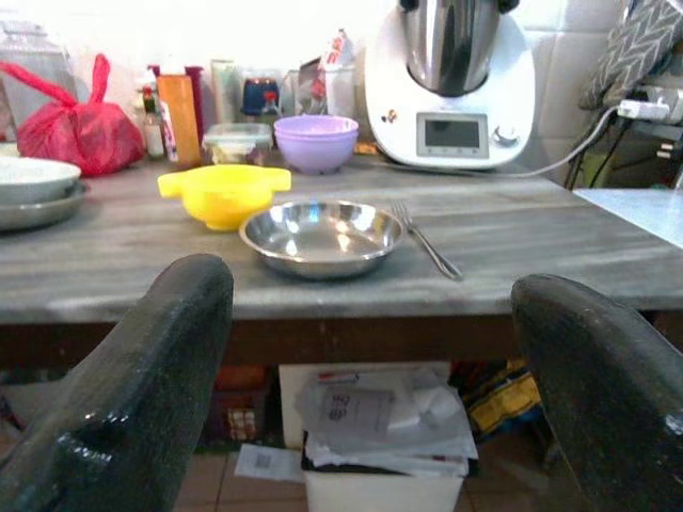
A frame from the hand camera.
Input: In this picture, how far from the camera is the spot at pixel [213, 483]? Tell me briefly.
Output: About 983 mm from the camera.
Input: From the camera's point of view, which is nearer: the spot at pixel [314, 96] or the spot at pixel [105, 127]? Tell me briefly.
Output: Looks like the spot at pixel [105, 127].
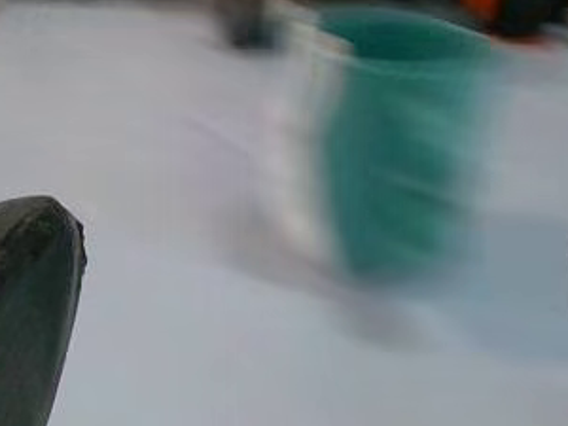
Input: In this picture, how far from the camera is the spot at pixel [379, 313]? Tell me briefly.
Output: About 285 mm from the camera.
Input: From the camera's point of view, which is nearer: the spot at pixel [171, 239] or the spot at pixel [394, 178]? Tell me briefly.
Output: Looks like the spot at pixel [394, 178].
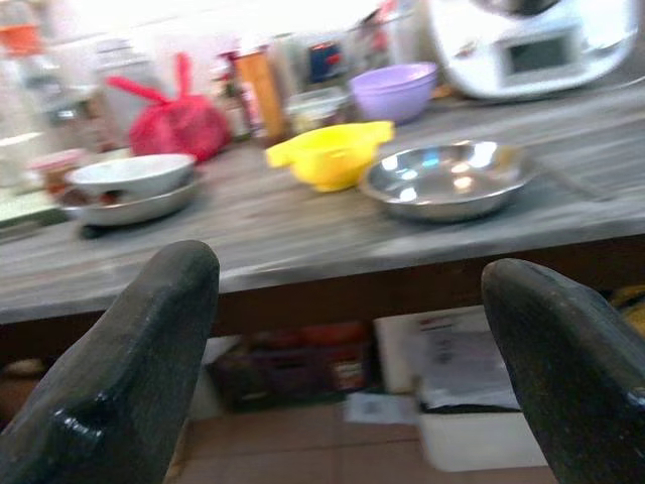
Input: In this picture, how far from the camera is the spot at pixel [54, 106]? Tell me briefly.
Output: About 759 mm from the camera.
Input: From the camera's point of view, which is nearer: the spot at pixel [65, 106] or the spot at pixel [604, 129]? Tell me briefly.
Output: Looks like the spot at pixel [604, 129].
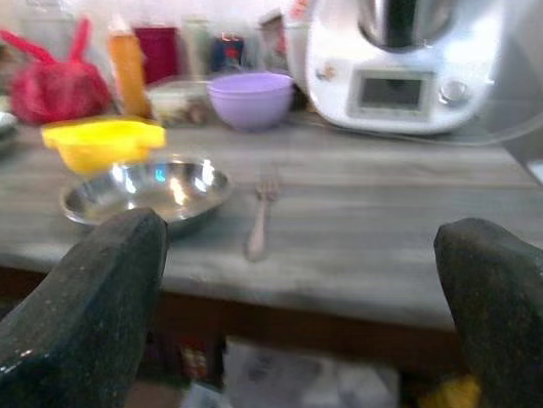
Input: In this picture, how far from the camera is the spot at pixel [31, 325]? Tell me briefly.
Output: About 59 mm from the camera.
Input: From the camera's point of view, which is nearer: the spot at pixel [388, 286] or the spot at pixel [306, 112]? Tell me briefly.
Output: Looks like the spot at pixel [388, 286].
